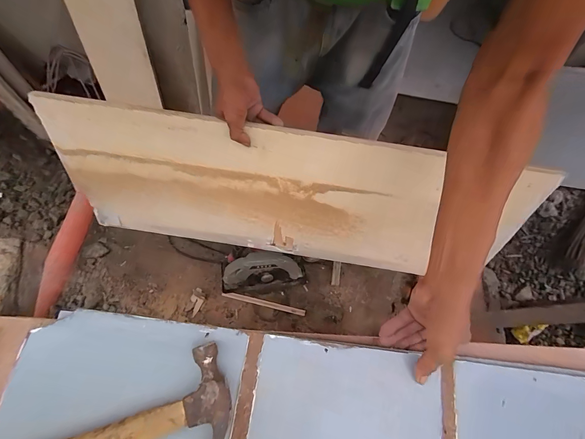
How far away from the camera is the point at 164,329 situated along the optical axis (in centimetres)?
36.1

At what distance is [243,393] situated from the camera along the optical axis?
34.6 cm

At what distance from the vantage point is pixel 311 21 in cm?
44.8

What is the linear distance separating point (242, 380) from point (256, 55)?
0.543m

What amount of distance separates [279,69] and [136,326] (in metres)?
0.504

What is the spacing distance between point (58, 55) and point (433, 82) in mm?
1541

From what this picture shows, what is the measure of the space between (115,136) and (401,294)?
3.162 ft

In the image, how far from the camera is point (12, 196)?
104.6 centimetres

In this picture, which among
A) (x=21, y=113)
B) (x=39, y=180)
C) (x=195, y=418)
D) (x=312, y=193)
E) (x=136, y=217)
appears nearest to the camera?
(x=195, y=418)

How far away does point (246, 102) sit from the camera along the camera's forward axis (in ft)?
1.523

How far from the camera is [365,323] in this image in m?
1.000

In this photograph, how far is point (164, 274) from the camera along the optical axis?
40.79 inches

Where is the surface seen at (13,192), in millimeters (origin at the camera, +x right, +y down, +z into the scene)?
(-1007, -99, 1049)

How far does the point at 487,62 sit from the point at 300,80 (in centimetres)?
35.4

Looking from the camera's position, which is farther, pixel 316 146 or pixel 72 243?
pixel 72 243

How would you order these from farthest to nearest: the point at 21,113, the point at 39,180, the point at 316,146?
the point at 39,180 > the point at 21,113 > the point at 316,146

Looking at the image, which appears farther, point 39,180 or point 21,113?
point 39,180

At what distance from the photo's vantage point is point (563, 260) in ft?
3.641

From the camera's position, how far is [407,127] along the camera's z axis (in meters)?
1.237

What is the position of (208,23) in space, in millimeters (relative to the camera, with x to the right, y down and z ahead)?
(-119, -276, 409)

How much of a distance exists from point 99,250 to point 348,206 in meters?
0.913

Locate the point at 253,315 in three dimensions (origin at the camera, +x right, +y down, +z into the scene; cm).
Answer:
(-13.6, 33.7, 102.5)
